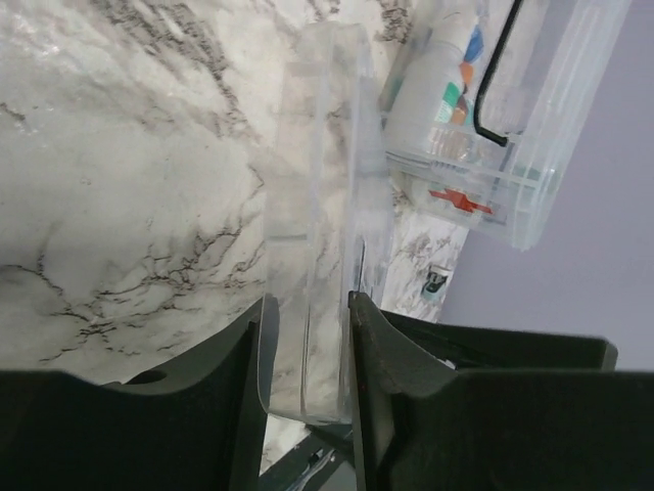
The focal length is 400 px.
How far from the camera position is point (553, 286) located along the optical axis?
0.798 m

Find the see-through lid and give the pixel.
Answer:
(316, 205)

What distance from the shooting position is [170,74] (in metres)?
0.147

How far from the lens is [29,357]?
0.138 m

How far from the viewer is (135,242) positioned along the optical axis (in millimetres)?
159

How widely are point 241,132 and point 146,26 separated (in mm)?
62

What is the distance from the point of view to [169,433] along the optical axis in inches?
1.99

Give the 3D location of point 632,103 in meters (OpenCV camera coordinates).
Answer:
(0.554, -0.270, 0.728)

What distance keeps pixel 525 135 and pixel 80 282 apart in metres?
0.243

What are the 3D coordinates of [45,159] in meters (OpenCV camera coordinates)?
(-0.087, -0.028, 0.121)

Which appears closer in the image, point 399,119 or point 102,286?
point 102,286

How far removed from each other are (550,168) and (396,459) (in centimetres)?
23.1

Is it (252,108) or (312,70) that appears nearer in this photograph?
(252,108)

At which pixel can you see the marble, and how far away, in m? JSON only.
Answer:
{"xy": [133, 194], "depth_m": 0.151}

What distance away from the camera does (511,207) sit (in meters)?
0.270

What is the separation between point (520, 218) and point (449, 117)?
91 millimetres

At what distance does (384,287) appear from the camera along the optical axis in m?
0.456

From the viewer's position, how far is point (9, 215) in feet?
0.388

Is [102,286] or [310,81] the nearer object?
[102,286]
